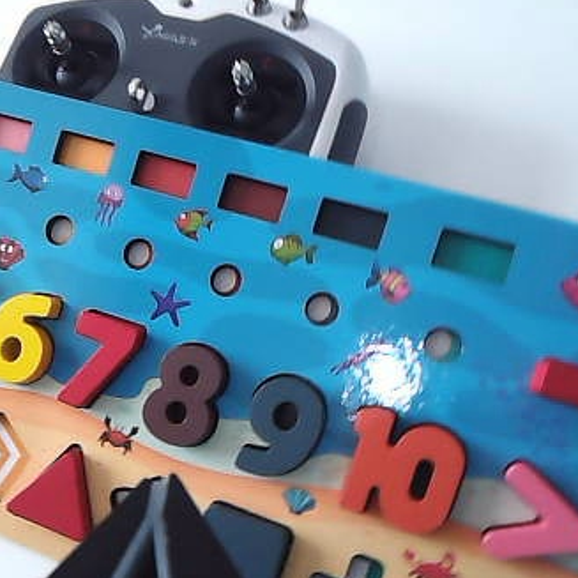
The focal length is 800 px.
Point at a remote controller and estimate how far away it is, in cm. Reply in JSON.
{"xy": [234, 62], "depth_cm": 34.3}
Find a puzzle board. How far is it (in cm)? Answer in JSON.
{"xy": [13, 301], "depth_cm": 32.3}
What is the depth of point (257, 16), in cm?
34.8
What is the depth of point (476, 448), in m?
0.279
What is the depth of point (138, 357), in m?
0.314
